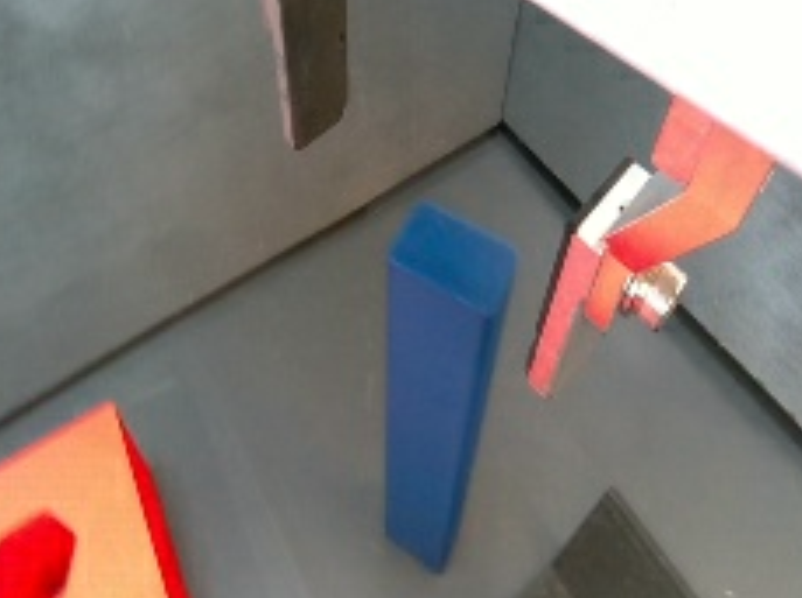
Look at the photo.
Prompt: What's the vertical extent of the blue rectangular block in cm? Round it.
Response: It stands 15 cm high.

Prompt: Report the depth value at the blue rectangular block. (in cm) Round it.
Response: Estimated at 15 cm.

